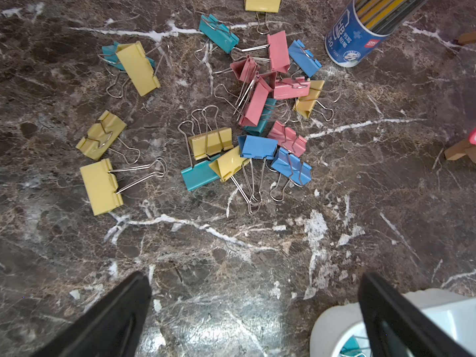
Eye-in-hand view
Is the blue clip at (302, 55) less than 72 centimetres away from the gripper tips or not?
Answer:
yes
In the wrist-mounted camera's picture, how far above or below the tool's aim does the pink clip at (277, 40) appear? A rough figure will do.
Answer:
8 centimetres up
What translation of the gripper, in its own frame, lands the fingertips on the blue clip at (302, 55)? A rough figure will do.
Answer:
7 centimetres to the right, 7 centimetres up and 28 centimetres forward
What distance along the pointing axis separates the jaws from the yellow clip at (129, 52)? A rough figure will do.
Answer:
20 centimetres
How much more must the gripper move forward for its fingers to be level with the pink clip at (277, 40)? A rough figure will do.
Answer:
29 centimetres
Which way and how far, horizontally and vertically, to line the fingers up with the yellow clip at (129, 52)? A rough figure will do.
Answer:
13 centimetres to the left and 7 centimetres up
